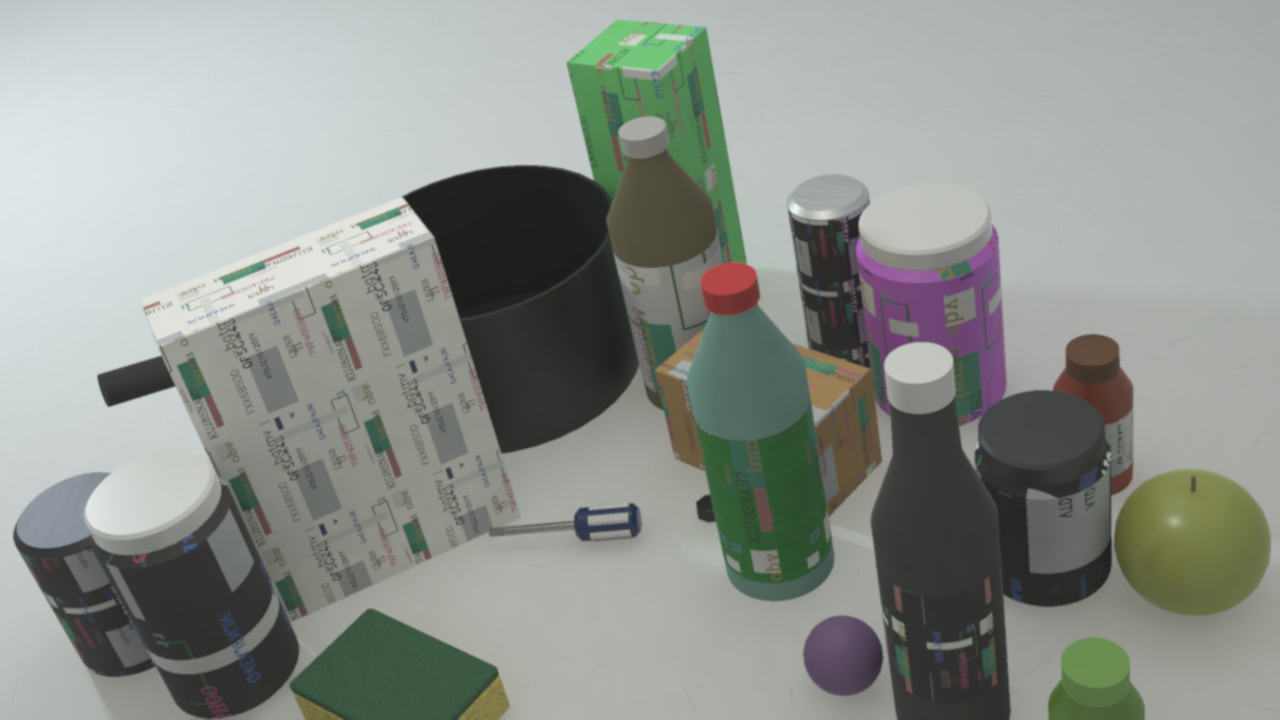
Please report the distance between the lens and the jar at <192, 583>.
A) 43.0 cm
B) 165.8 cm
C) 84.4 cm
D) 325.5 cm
C)
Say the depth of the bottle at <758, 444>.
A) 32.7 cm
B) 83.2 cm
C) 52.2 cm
B)
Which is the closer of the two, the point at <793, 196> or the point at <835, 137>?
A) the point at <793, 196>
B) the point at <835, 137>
A)
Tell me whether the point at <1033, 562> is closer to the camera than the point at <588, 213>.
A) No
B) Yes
B)
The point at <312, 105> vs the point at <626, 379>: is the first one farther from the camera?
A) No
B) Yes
B)
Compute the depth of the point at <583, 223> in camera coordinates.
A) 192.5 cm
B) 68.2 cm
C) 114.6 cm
C)
